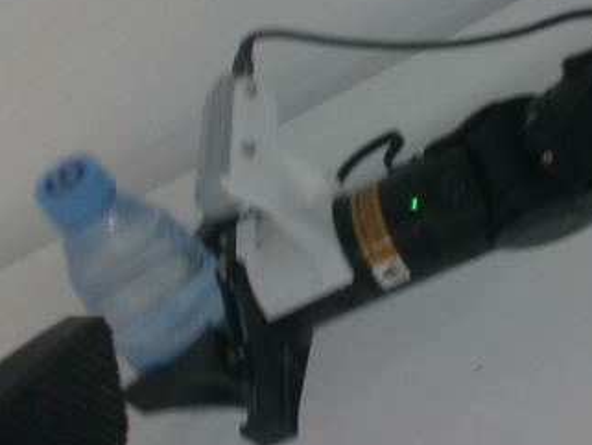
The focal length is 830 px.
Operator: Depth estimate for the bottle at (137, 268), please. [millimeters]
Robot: 373 mm
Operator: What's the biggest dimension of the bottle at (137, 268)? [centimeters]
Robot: 10.3 cm
